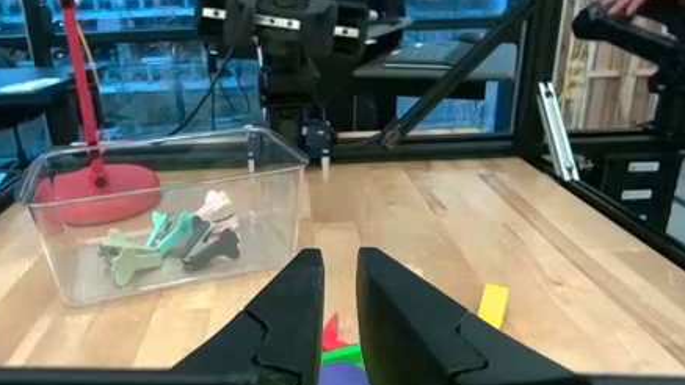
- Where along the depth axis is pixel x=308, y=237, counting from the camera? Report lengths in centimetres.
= 53.8
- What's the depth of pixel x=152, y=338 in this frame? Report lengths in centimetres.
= 37.3
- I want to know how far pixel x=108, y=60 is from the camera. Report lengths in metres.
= 3.221
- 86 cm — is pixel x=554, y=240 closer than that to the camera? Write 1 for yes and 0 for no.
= 1
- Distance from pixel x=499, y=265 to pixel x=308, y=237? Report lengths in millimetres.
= 189
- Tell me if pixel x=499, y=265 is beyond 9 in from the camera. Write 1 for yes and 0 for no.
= 1
